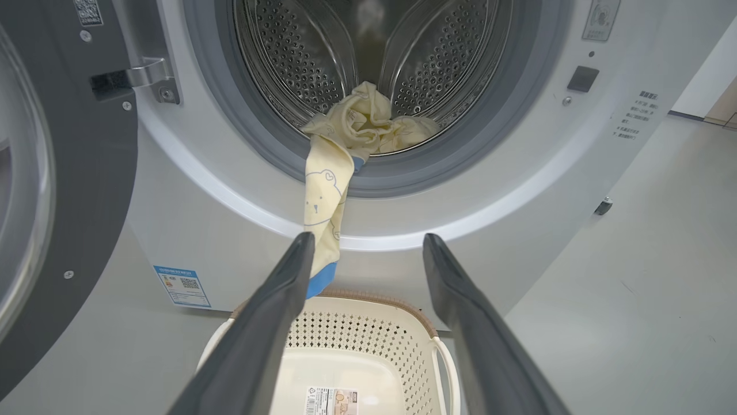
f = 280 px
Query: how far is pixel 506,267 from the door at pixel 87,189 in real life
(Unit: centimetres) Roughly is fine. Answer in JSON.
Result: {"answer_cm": 48}
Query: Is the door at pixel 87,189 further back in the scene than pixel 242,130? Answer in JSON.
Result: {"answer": false}
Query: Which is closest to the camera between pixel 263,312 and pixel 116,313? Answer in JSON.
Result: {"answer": "pixel 263,312"}
